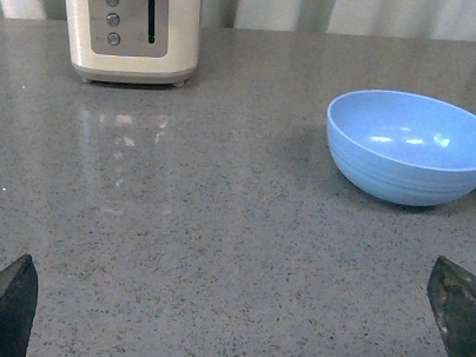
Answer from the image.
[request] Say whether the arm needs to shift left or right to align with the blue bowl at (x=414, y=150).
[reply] right
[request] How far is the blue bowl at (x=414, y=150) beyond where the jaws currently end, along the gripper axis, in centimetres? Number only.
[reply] 29.7
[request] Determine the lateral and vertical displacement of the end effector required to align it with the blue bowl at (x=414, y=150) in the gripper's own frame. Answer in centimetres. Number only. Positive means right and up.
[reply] (19.8, -12.2)
